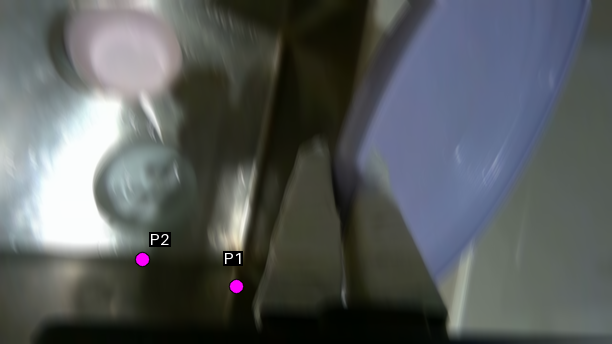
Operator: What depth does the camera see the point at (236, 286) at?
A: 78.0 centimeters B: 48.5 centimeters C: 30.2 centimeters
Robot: B
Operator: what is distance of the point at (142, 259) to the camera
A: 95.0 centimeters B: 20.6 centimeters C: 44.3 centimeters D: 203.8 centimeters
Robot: C
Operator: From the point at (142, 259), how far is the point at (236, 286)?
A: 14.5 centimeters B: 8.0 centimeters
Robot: A
